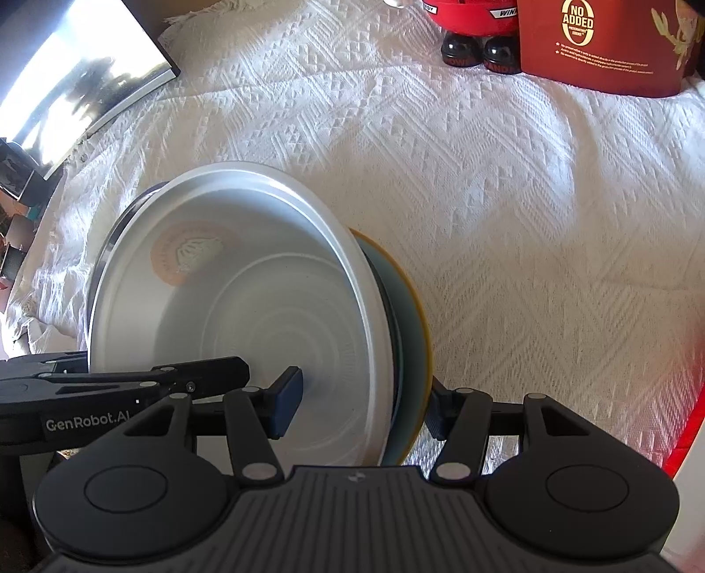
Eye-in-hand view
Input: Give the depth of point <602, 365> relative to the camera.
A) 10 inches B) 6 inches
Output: B
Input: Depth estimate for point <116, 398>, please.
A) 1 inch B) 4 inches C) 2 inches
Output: B
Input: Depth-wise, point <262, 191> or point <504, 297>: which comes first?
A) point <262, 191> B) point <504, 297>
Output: A
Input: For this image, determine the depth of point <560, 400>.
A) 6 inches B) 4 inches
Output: A
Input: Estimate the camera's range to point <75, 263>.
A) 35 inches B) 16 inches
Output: B
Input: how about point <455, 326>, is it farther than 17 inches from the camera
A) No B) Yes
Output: A
